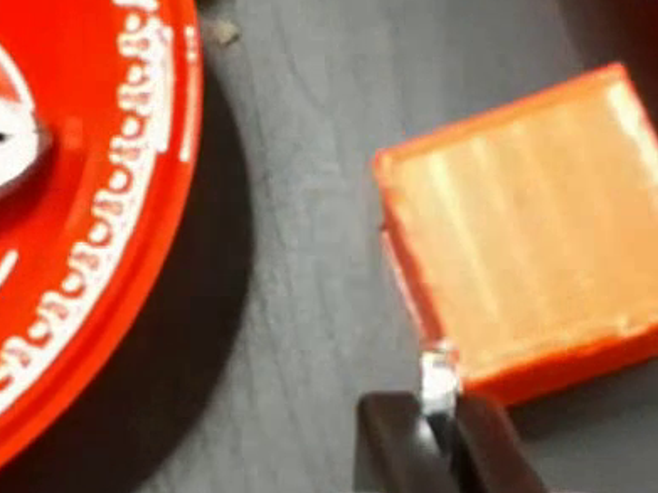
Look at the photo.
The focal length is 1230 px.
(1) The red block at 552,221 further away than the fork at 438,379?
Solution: yes
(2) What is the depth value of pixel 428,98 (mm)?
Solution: Its depth is about 286 millimetres.
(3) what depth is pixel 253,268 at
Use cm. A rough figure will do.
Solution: Its depth is about 28 centimetres.
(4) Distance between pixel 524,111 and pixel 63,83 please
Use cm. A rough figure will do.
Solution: They're about 11 centimetres apart.
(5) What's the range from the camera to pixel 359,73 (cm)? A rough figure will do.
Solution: About 29 centimetres.
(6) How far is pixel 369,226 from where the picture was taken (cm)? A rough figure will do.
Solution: I'd estimate 28 centimetres.
